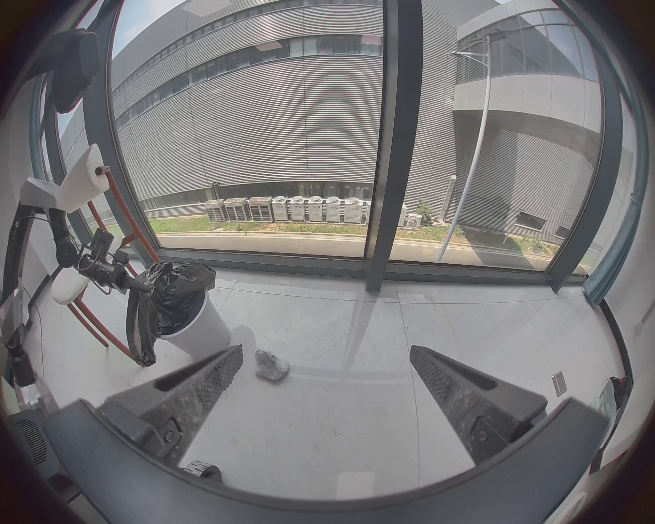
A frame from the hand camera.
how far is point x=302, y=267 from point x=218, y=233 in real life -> 49.2 cm.
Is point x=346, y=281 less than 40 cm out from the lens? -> No.
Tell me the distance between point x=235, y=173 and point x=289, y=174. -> 23.2 cm.
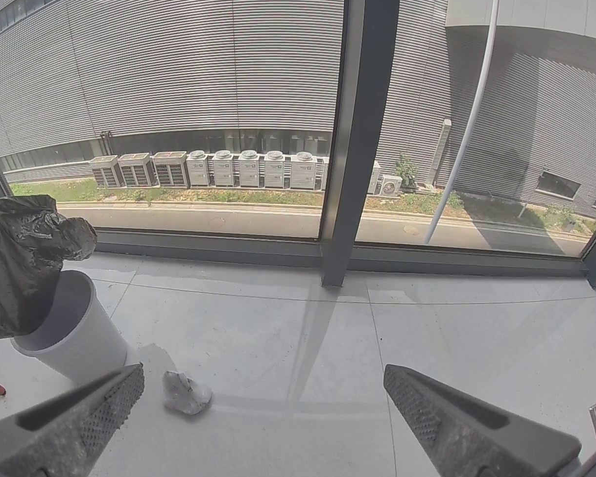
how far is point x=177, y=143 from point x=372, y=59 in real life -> 54.1 cm.
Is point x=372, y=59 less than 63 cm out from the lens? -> Yes.
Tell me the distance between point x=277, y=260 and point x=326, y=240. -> 18.8 cm.
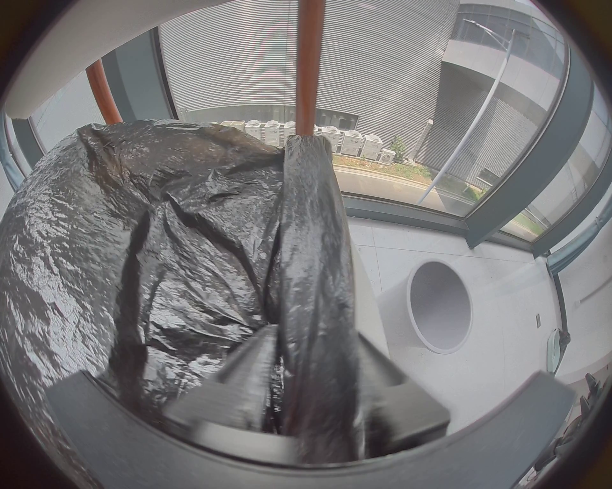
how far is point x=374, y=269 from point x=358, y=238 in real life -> 12.8 cm.
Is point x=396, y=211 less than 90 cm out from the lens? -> Yes.
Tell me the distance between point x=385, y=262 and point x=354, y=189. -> 28.7 cm.
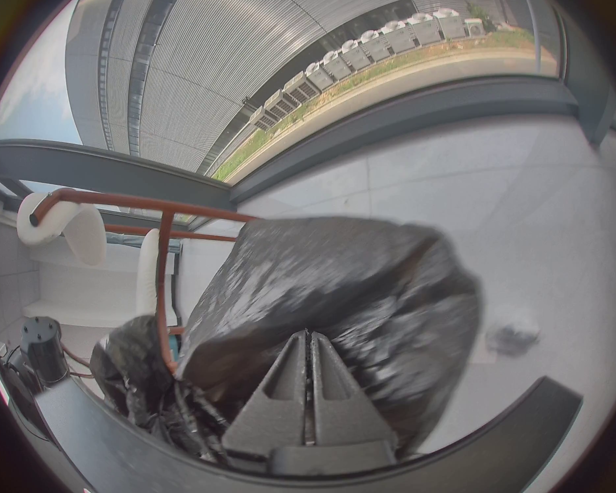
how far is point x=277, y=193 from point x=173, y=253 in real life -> 230.4 cm.
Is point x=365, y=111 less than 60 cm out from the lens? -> Yes.
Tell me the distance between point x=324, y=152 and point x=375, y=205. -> 22.0 cm.
